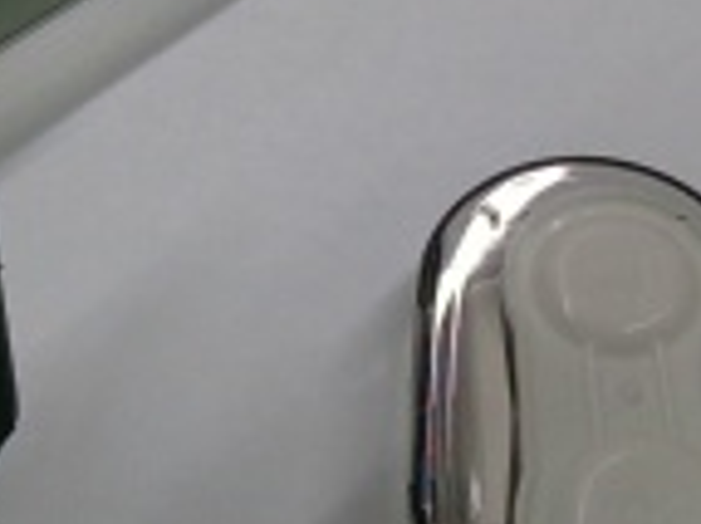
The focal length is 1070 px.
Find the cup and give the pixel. The camera can't see the cup from here.
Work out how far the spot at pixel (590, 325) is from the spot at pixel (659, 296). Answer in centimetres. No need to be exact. I'd say 1 centimetre.
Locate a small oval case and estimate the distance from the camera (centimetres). (605, 438), 11 centimetres
